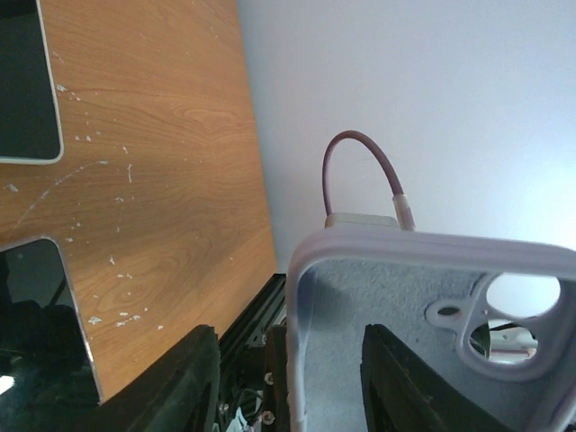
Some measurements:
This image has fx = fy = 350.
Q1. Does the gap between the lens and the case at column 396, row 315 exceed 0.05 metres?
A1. Yes

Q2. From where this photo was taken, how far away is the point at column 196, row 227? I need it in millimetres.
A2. Maybe 472 millimetres.

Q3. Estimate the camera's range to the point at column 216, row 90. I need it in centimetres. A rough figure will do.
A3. Roughly 58 centimetres.

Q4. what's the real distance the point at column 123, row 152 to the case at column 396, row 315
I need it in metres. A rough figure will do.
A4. roughly 0.32 metres

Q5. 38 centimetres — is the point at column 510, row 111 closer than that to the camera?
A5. No

